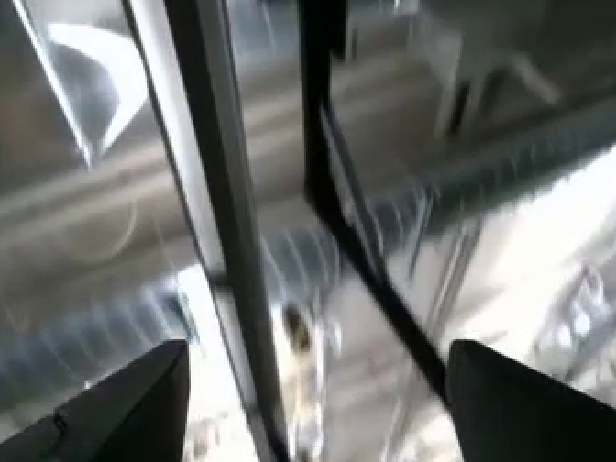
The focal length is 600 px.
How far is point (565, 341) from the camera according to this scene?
155.35 inches

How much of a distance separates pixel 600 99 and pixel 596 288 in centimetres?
128.8

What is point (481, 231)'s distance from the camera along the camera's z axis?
11.219 ft

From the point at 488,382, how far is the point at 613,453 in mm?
25

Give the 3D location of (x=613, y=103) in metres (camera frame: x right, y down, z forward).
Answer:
(1.483, -0.617, 3.002)

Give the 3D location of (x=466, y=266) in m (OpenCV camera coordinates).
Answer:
(0.923, 0.213, 3.527)

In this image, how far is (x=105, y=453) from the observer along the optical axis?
66 mm

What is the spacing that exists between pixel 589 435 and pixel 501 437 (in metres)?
0.017

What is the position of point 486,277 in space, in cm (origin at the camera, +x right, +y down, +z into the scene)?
(106.8, 28.5, 361.4)

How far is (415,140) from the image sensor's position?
268.4 cm

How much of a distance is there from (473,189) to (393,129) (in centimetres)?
67.8

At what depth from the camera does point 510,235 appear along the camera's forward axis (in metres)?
3.461

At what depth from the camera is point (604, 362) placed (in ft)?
13.337

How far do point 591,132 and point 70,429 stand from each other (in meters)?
3.340

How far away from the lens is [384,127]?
2.577 metres

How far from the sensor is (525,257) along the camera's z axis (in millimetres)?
3554

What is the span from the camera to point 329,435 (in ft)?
12.033
